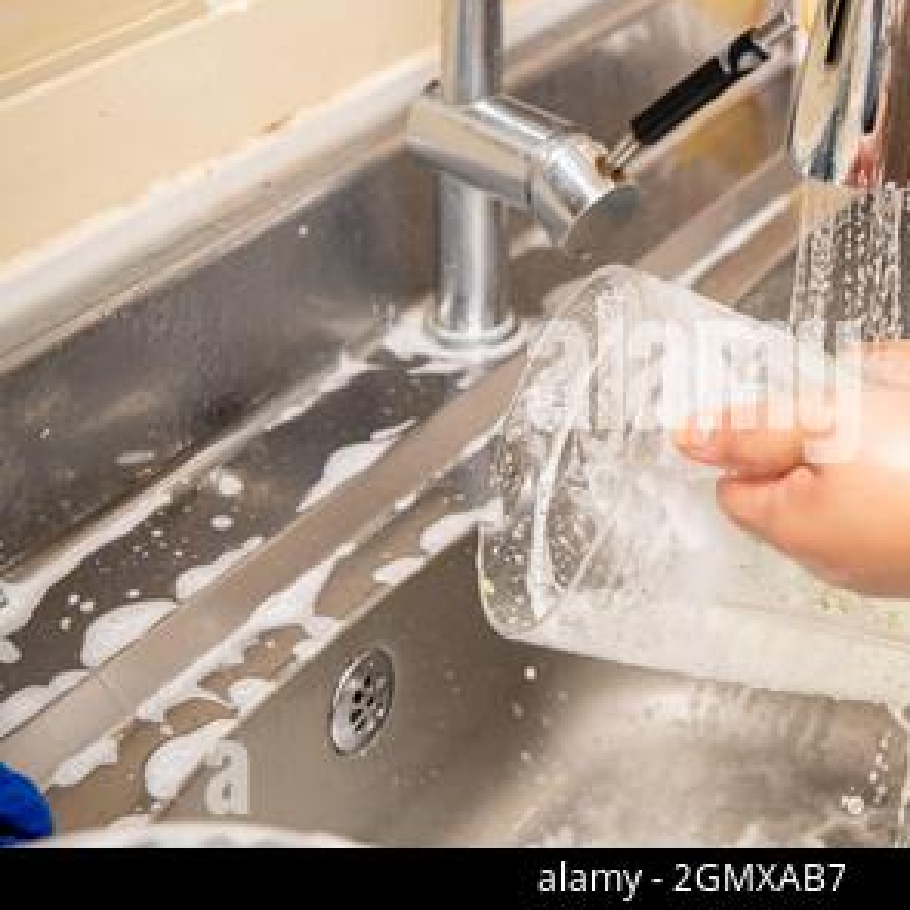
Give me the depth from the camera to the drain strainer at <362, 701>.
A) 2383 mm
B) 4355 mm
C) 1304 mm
C

